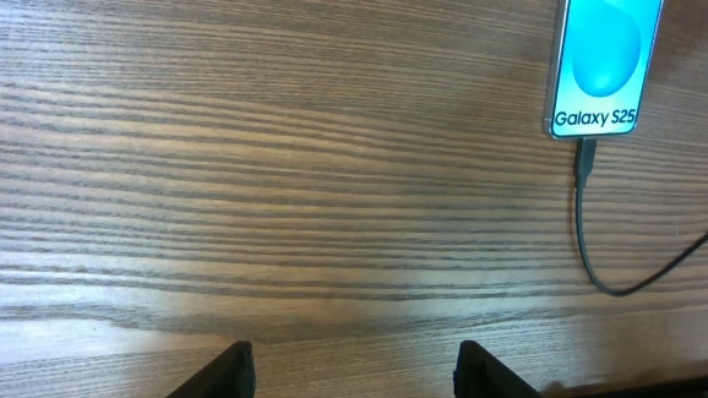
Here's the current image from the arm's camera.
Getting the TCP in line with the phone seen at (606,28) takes six inches to the right and three inches up.
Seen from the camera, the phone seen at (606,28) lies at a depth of ten inches.
